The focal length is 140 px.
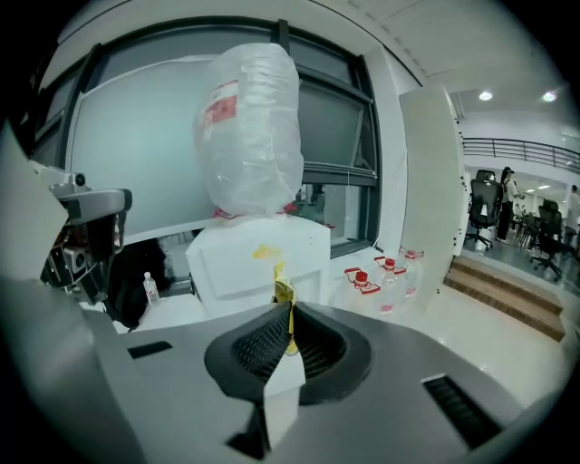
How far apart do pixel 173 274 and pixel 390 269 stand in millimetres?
1552

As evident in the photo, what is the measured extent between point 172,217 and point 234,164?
0.79 metres

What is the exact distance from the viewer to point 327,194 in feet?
4.93

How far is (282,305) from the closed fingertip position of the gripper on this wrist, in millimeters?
12

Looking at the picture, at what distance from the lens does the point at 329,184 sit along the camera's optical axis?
3.330 ft

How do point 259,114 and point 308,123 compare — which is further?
point 308,123

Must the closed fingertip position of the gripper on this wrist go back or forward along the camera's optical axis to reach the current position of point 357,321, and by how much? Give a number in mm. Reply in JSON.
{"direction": "back", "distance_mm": 41}

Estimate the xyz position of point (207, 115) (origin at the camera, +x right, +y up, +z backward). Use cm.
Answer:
(-18.3, 25.3, -21.7)

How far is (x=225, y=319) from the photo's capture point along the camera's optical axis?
0.217 feet

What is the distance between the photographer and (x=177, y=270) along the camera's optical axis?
83.0 centimetres

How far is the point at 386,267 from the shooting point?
80.8 cm

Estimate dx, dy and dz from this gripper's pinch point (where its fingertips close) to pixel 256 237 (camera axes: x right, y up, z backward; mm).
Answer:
(-60, 41, -150)

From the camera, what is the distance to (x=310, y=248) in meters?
0.30

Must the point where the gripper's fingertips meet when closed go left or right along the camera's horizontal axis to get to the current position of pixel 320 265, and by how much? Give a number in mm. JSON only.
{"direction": "right", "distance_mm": 76}

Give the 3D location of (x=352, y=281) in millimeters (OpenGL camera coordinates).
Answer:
(341, -278, -703)

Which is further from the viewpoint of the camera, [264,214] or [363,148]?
[363,148]

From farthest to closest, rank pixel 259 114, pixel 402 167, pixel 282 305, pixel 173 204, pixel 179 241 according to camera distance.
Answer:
pixel 402 167
pixel 179 241
pixel 173 204
pixel 259 114
pixel 282 305

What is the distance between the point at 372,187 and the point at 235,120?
1488 mm

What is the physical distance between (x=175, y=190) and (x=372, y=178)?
5.322 ft

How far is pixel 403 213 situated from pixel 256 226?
1.40 metres

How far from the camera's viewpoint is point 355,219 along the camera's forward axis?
1.65 m

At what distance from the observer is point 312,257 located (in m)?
0.31

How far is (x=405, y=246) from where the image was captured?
1.11 m

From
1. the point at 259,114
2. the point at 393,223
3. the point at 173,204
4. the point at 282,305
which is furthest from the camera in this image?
the point at 393,223

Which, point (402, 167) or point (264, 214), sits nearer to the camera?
point (264, 214)

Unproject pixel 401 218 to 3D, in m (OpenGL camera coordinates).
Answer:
(1.062, 0.124, -1.124)

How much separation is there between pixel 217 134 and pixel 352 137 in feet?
4.73
